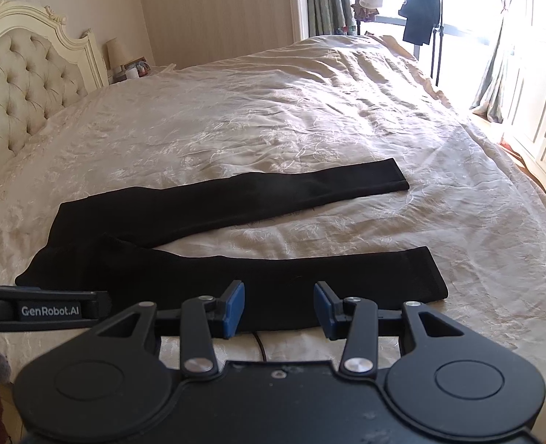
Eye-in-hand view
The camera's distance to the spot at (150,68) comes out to 2.11 meters.
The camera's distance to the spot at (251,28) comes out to 1.89 meters.
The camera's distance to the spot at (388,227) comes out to 0.37 meters.
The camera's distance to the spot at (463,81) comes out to 1.89 meters.
